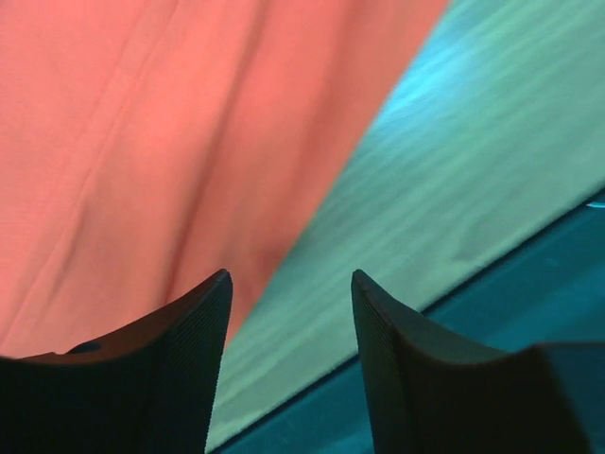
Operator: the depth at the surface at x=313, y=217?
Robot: 17.4 cm
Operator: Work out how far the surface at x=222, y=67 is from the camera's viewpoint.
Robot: 13.9 cm
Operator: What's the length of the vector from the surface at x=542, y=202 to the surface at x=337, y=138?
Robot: 11.6 cm
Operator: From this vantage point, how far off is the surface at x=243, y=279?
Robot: 18.1 cm
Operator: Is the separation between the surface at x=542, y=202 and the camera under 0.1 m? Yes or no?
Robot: no
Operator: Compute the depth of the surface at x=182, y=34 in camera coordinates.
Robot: 13.3 cm
